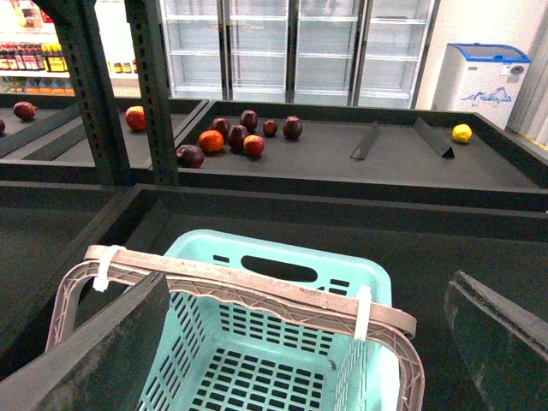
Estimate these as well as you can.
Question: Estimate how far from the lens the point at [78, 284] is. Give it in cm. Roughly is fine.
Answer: 29

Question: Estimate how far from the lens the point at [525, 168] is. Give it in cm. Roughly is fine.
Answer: 107

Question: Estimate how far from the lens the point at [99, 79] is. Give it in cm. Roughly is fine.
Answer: 73

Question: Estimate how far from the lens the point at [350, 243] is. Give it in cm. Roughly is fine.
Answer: 74

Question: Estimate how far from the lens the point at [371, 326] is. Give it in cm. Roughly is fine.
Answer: 23

